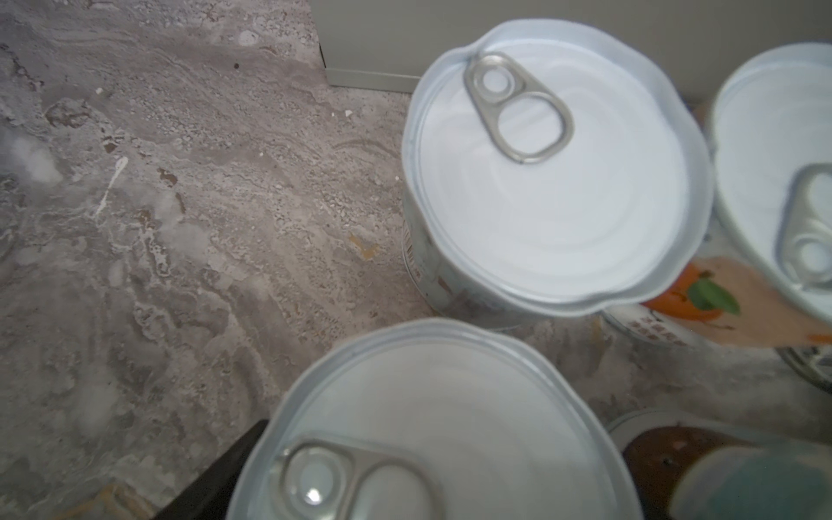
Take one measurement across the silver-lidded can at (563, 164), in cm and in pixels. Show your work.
True size ≈ 7.6 cm
Edges: (405, 191), (704, 142)
Size in the image = sqrt((704 - 405)^2 + (191 - 142)^2) = 303 px
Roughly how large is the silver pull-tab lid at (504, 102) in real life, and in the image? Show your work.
True size ≈ 3.1 cm
Edges: (465, 70), (560, 150)
Size in the image = sqrt((560 - 465)^2 + (150 - 70)^2) = 124 px
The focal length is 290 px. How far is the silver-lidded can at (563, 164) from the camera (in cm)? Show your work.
Distance from the camera = focal length * true size / size in the image = 290 * 7.6 / 303 = 7.3 cm
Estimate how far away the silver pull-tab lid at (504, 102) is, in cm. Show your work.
Distance from the camera = focal length * true size / size in the image = 290 * 3.1 / 124 = 7.2 cm
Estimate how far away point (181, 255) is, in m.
0.127
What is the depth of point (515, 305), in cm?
6.5
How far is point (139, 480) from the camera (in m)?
0.107
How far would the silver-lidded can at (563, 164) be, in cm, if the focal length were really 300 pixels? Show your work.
Distance from the camera = focal length * true size / size in the image = 300 * 7.6 / 303 = 7.5 cm
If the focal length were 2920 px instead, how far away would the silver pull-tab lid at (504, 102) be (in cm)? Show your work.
Distance from the camera = focal length * true size / size in the image = 2920 * 3.1 / 124 = 73.0 cm
